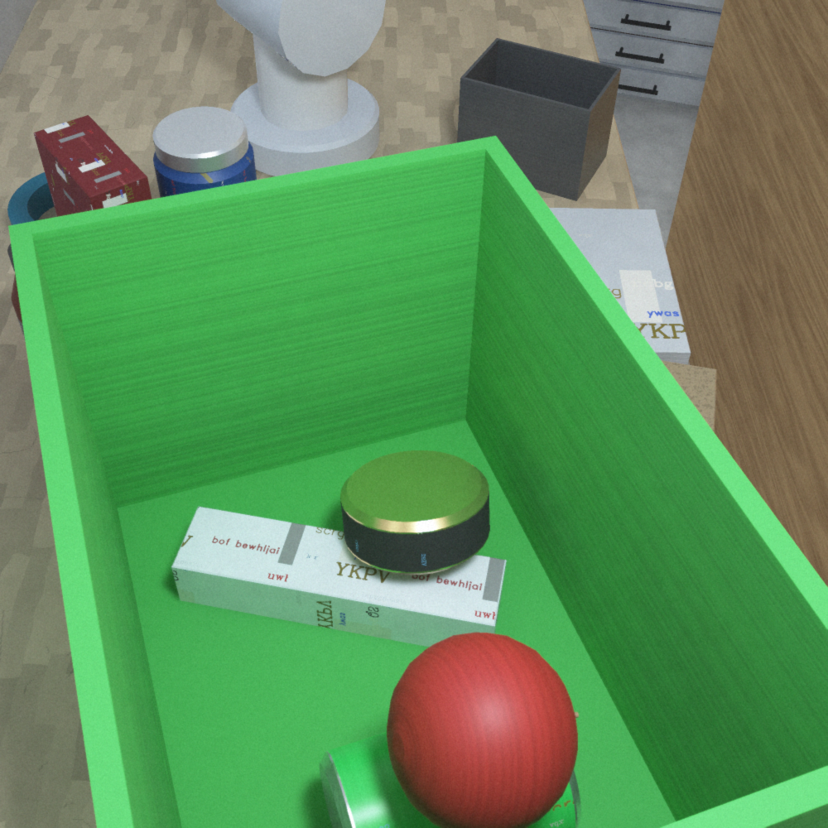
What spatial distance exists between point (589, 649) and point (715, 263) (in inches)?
52.53

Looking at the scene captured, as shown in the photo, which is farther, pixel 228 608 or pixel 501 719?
pixel 228 608

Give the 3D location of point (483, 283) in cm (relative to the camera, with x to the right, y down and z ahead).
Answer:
(4.1, -7.8, 62.5)

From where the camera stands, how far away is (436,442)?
71.3 centimetres

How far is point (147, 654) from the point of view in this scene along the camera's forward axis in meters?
0.599

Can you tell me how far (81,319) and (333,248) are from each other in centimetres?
14.1

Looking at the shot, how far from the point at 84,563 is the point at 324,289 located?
263 millimetres

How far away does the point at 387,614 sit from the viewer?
58.8cm

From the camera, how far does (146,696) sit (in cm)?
51.4

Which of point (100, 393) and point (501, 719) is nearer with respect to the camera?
point (501, 719)

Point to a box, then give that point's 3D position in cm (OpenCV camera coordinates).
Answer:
[329,581], at (-4.8, 9.5, 59.2)

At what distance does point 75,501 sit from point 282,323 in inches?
9.10

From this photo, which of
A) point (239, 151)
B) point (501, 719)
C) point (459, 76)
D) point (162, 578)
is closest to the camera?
point (501, 719)

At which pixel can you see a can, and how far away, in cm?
(416, 512), 57.1 cm

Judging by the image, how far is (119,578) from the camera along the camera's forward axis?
528mm

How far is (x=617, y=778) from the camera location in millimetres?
553

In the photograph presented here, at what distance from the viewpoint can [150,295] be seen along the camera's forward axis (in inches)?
22.13

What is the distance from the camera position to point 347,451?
0.706 meters

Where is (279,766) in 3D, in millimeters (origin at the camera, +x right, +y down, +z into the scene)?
(-71, 187, 555)
